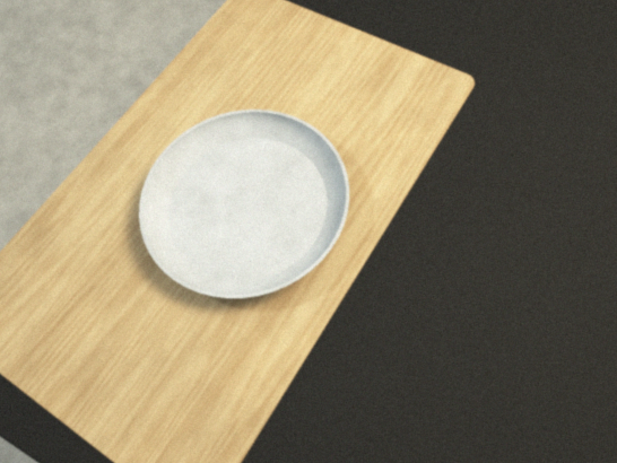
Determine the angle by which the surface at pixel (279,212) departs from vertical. 90°
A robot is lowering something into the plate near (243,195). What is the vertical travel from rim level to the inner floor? 0.7 inches
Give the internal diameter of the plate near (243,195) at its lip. 7.0 inches
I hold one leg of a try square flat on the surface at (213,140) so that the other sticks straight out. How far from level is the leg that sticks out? 55°
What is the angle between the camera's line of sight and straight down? 25°
